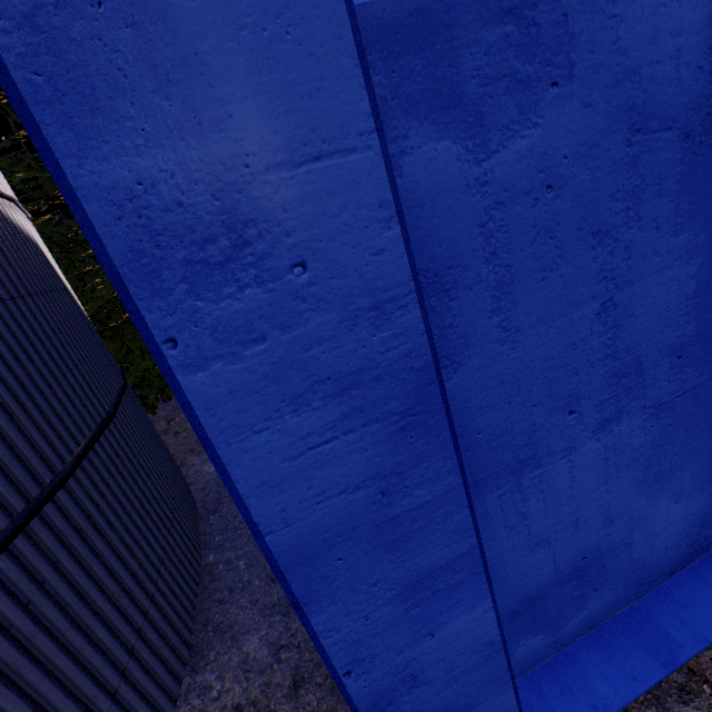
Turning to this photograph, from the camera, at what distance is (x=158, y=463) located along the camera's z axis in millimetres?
5945

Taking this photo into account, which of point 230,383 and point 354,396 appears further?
point 354,396

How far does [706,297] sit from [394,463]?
280 centimetres

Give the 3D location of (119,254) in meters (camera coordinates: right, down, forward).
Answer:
(-0.69, -0.30, 1.04)

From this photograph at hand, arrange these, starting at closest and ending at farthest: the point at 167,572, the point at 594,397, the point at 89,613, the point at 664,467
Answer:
the point at 594,397
the point at 664,467
the point at 89,613
the point at 167,572

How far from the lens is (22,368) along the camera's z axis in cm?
360

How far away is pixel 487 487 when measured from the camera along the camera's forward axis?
97.3 inches

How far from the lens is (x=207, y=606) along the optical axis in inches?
195

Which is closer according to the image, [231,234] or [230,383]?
[231,234]

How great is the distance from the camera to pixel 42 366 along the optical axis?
12.8 feet

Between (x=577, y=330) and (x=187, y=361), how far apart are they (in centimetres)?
233

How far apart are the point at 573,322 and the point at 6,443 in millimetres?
4628

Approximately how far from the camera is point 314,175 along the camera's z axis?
1145 millimetres

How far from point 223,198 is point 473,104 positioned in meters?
1.39

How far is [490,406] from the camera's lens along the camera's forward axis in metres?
2.28

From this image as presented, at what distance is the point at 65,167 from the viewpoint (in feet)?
3.14

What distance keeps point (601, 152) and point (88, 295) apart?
12222 millimetres

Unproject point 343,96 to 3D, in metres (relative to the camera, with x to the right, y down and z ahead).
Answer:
(-0.04, -0.81, 1.11)

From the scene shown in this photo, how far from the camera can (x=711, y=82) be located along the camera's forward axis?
2.12 metres

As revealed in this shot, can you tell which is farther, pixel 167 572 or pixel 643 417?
pixel 167 572

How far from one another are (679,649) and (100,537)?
5582 millimetres

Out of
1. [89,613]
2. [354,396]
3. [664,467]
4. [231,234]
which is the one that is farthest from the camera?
[89,613]

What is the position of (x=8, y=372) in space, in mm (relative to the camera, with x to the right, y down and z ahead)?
(-3315, 154, 3395)
